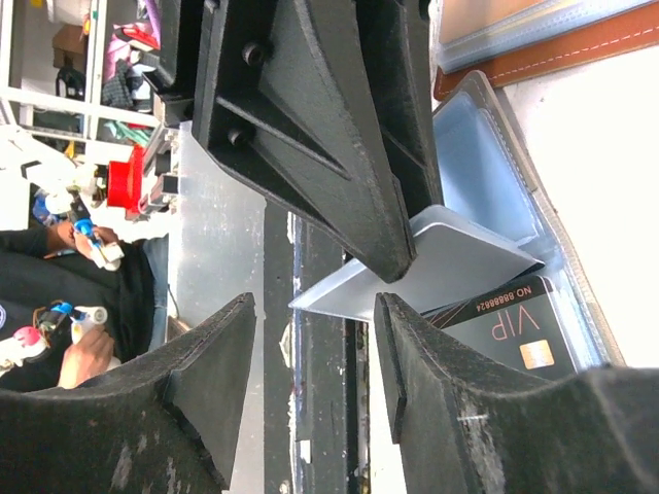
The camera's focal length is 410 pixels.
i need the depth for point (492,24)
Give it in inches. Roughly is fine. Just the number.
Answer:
6
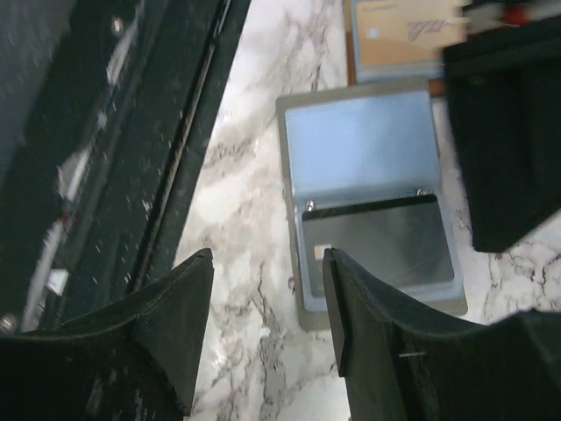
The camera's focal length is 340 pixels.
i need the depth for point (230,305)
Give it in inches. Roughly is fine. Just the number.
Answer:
9
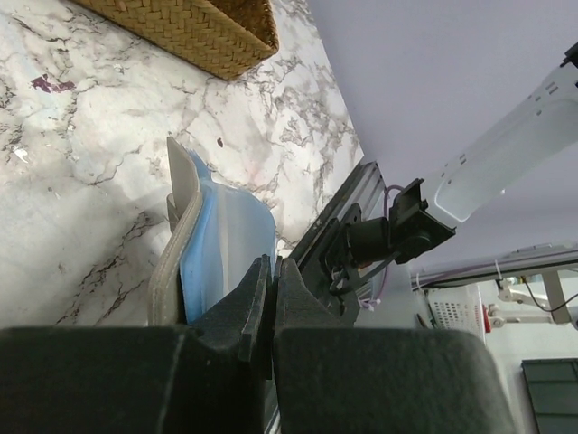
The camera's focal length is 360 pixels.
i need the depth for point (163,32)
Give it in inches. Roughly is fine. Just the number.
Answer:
11
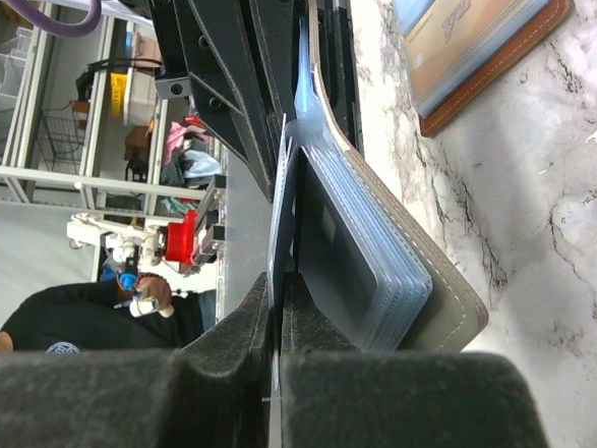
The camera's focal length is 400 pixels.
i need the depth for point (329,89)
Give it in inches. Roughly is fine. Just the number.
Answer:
16
